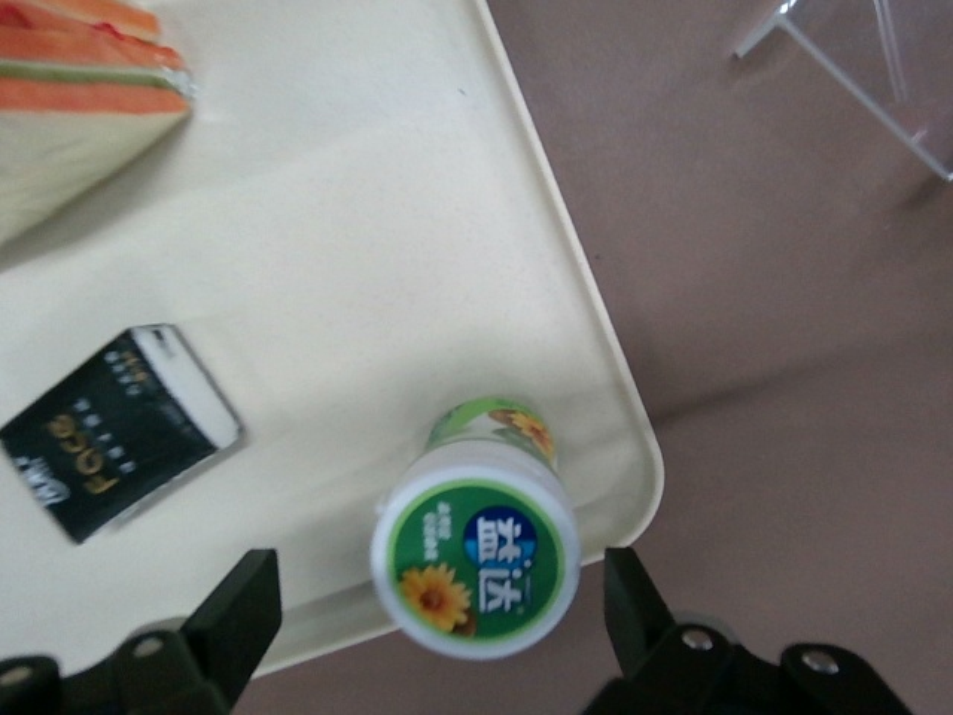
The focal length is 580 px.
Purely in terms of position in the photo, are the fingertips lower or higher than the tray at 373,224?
lower

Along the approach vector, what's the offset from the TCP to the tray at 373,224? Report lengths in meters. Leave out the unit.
0.076

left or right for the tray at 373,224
left

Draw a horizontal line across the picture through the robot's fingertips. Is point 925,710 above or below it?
below

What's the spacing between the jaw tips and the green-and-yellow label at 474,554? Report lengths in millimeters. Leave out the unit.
12

